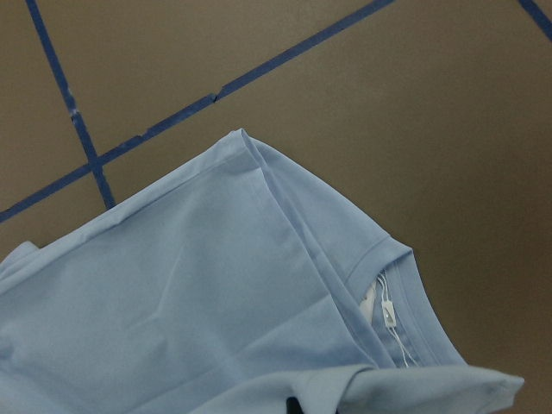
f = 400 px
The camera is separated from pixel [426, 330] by 28.9cm.
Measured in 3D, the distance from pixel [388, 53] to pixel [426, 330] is 22.8cm.
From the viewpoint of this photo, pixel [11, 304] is 34.8cm away.
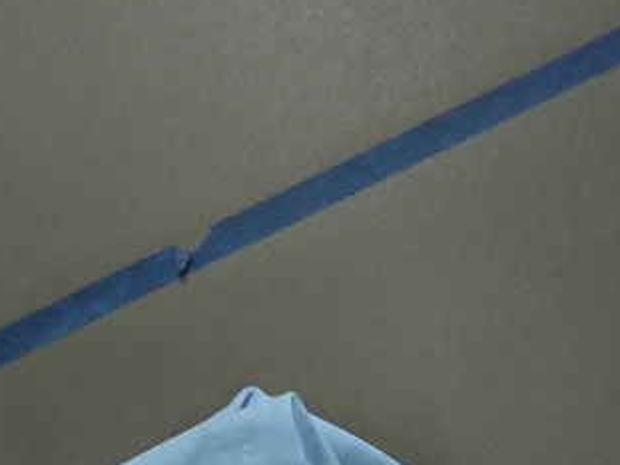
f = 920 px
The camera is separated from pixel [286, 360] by 23.9cm.
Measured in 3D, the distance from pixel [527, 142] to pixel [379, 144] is 4.0cm.
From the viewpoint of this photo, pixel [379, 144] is 26.0cm away.
